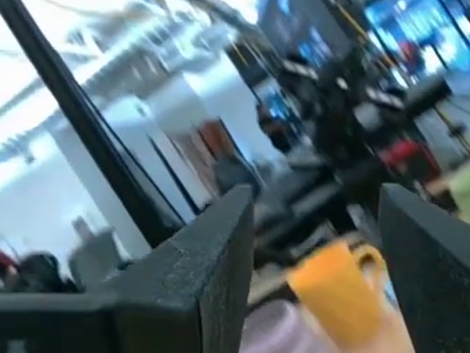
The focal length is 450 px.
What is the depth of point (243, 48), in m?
4.686
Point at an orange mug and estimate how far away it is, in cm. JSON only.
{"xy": [330, 286], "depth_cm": 53.7}
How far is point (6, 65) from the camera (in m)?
3.961
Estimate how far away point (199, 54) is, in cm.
466.3
